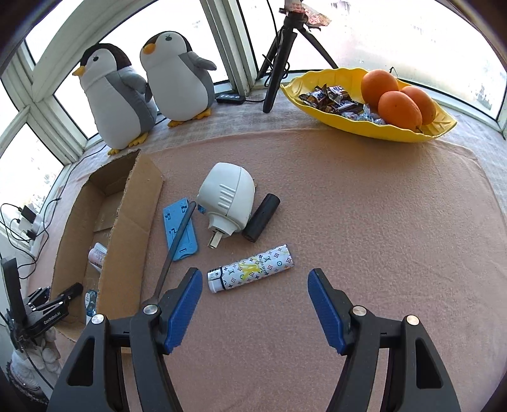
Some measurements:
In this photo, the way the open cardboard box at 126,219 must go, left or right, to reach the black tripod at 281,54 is right.
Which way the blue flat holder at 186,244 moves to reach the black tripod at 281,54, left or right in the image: right.
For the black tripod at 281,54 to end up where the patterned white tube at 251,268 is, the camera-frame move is 4.6 cm left, 30.9 cm down and 5.3 cm back.
